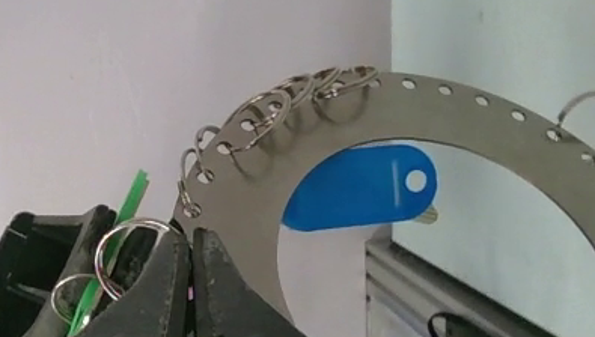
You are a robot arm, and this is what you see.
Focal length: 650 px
front-most of pixel (315, 316), pixel (446, 176): pixel (446, 176)
nearer the camera, pixel (198, 15) or pixel (591, 121): pixel (591, 121)
deeper object, pixel (408, 301) vs pixel (48, 289): pixel (408, 301)
measured distance pixel (408, 301) to pixel (315, 316): 15.1 cm
pixel (283, 63) depth estimate: 77.7 cm
pixel (591, 121)–pixel (283, 63) distance: 39.0 cm
